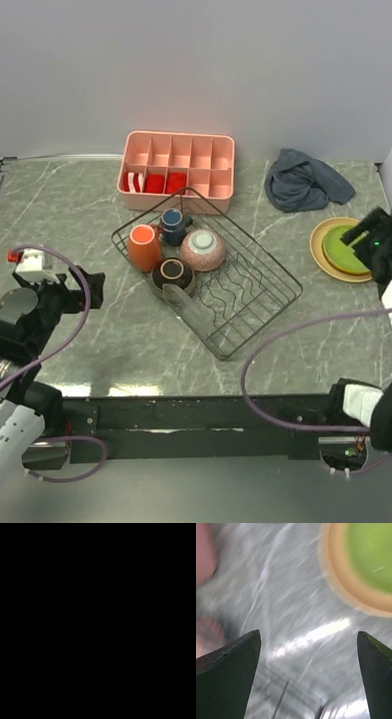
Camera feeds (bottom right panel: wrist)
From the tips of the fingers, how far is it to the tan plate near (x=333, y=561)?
I estimate 18.3 centimeters.
